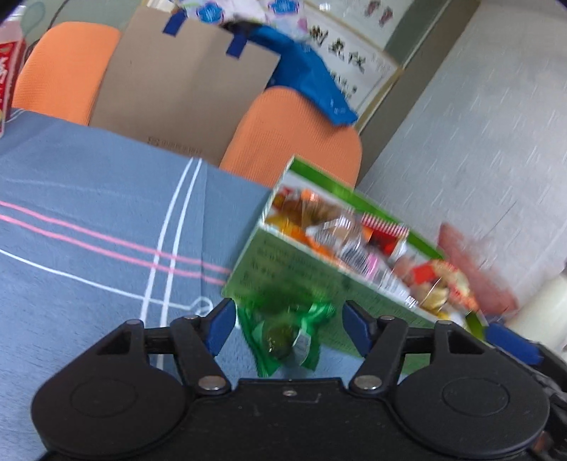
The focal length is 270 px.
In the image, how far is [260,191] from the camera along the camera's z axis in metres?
0.34

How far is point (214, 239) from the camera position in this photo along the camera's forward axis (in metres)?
0.22

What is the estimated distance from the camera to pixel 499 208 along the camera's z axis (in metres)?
0.52

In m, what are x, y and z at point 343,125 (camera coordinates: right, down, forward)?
(0.132, -0.298, 0.615)

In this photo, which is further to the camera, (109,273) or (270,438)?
(109,273)

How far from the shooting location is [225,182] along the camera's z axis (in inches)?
12.31

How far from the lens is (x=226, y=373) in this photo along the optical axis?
0.441 ft

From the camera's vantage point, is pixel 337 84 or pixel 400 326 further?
pixel 337 84

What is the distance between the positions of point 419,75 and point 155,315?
1106 millimetres

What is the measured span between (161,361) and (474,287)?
0.45 m

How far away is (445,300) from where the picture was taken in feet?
0.67

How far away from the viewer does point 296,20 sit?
1.753ft

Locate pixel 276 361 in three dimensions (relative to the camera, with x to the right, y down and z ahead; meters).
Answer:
(-0.009, 0.072, 0.148)

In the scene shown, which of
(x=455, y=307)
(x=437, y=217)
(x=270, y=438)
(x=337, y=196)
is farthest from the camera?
(x=437, y=217)

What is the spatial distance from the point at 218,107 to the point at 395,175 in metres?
0.65

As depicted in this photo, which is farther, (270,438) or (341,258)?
(341,258)

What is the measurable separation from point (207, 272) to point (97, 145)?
0.21 metres

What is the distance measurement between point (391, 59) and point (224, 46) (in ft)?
2.00

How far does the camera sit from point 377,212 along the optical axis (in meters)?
0.34

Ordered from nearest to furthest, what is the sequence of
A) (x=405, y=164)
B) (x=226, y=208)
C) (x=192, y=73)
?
(x=226, y=208), (x=192, y=73), (x=405, y=164)

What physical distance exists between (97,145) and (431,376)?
34.3 cm

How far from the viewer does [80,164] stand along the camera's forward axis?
18.9 cm

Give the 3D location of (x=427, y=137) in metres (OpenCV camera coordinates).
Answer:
(0.476, -0.371, 0.782)
